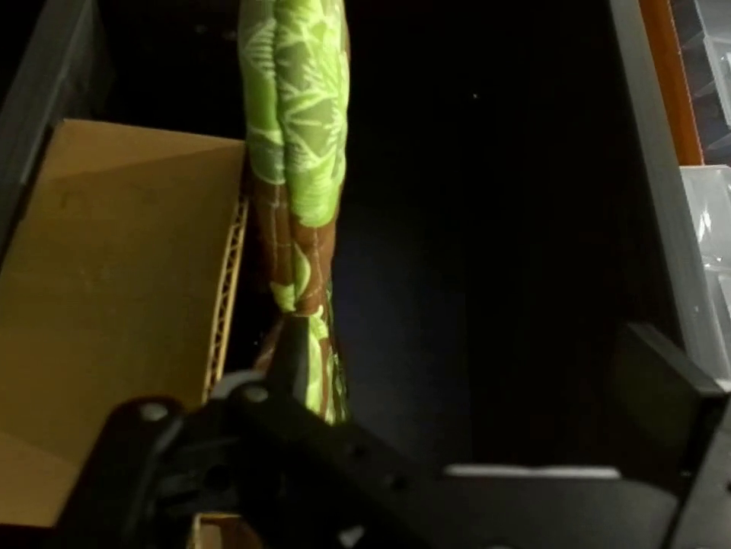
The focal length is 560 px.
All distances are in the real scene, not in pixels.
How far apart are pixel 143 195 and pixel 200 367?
91 mm

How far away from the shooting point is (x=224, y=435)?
4.31 inches

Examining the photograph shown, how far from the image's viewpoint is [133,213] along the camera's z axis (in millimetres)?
265

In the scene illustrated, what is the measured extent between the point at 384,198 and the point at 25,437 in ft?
1.88

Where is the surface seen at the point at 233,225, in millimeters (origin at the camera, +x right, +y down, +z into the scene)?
(-62, -23, 261)

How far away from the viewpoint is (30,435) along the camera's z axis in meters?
0.23

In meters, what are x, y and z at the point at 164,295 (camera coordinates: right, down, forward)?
(-0.091, 0.009, 0.250)

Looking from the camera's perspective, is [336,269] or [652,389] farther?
[336,269]

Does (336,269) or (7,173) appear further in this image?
(336,269)

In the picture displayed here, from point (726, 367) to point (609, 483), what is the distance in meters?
0.26

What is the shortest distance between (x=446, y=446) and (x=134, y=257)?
475 mm

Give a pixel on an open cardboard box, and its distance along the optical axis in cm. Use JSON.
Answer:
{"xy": [100, 290], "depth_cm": 25.2}

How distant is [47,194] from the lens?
0.27 m

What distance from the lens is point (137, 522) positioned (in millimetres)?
78

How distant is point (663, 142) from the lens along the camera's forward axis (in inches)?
14.45

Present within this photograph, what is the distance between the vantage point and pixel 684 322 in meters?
0.31

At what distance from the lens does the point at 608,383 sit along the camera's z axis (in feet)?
1.23

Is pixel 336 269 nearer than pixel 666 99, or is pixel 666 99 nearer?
pixel 666 99
